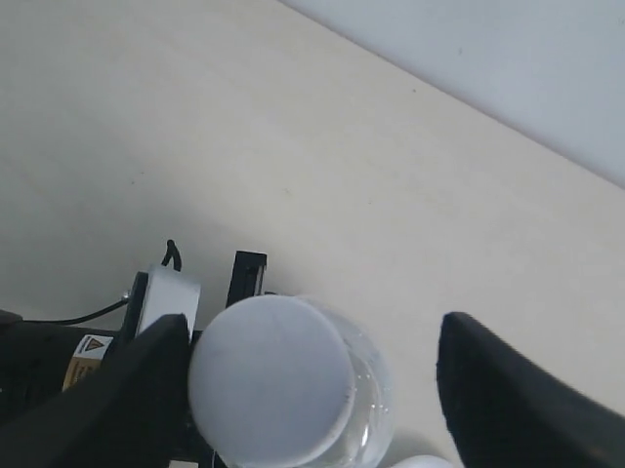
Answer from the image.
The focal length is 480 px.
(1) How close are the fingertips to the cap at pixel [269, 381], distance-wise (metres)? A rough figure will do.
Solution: 0.02 metres
